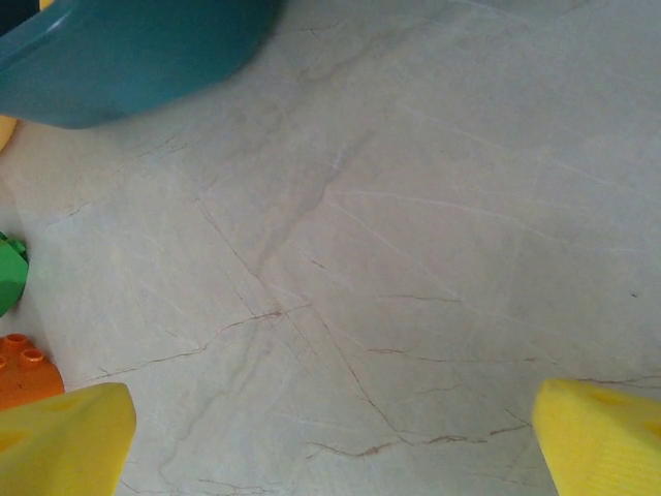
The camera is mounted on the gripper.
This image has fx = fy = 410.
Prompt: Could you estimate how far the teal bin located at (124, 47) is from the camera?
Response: ~0.114 metres.

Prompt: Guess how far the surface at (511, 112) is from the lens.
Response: ~0.112 metres.

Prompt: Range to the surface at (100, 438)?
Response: ~0.081 metres.

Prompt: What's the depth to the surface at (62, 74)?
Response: ~0.123 metres.

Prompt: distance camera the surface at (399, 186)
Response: ~0.125 metres.

